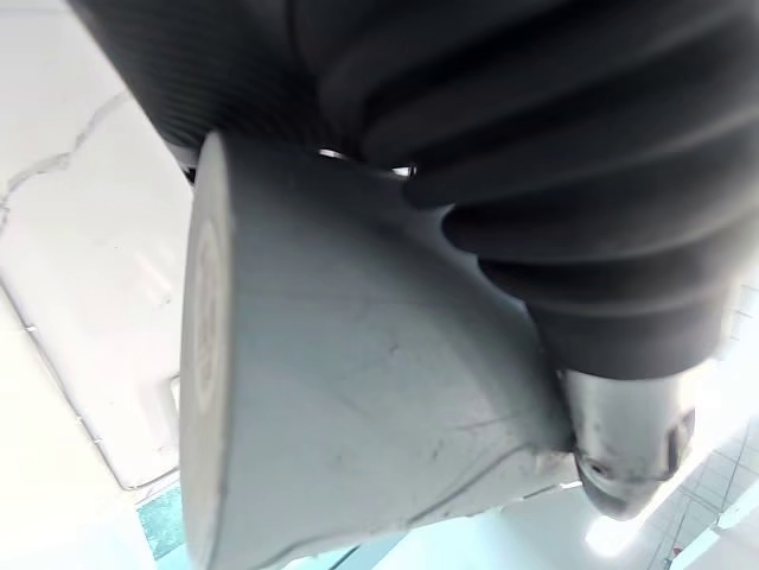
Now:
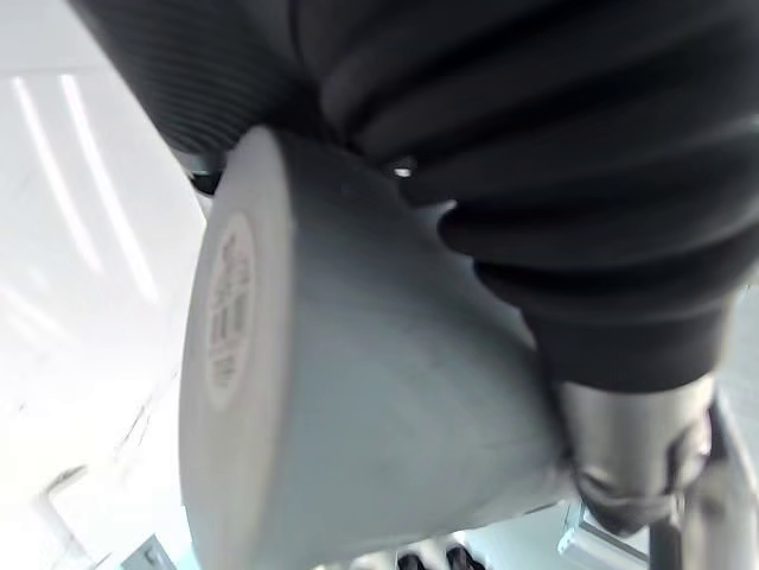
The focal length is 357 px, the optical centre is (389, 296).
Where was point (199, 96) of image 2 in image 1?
on the gripper
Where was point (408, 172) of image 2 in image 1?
on the gripper
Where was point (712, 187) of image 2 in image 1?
on the gripper
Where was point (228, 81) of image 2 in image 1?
on the gripper
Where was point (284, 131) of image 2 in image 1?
on the gripper
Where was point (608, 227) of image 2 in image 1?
on the gripper
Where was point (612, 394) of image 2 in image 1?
on the gripper
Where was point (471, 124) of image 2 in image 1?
on the gripper
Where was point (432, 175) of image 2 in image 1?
on the gripper
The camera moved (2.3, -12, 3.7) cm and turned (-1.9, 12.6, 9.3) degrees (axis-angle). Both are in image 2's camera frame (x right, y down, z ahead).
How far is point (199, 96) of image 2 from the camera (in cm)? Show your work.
In image 1: it moves with the camera, so can't triangulate
Depth ≈ 7.1 cm
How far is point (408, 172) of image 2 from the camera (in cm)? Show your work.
In image 1: it moves with the camera, so can't triangulate
Depth ≈ 6.6 cm
